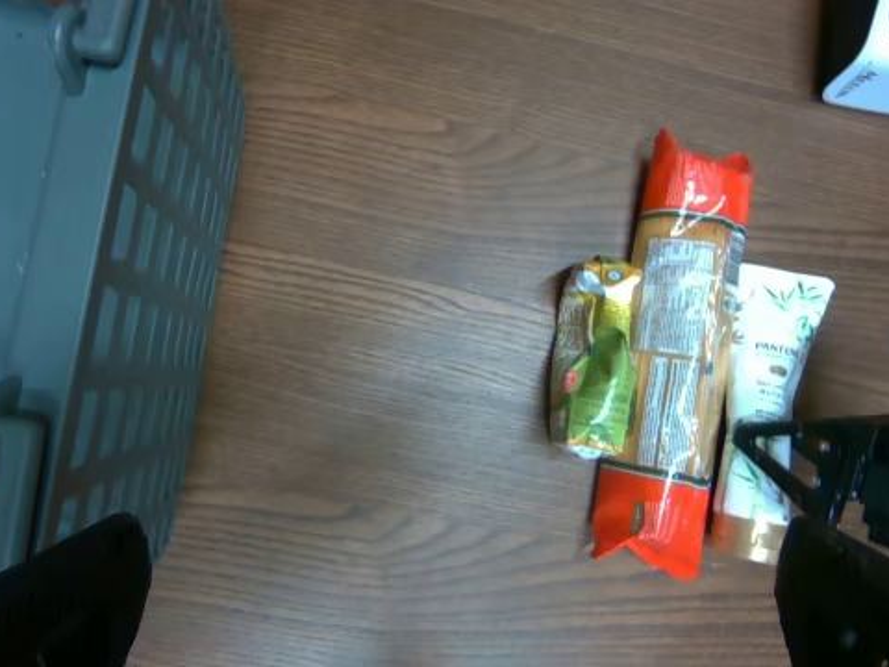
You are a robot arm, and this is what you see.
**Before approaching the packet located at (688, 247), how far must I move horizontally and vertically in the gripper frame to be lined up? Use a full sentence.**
The alignment correction needed for the packet located at (688, 247) in the tool frame is 16.0 cm right and 5.6 cm down.

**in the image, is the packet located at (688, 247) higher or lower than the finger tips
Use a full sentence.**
In the image, the packet located at (688, 247) appears higher than the finger tips.

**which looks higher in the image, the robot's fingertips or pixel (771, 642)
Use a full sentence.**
The robot's fingertips are higher in the image.

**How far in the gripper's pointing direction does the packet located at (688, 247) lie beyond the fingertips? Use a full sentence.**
Moving straight along its axis, the tool tip reaches the level of the packet located at (688, 247) after 32.9 cm.

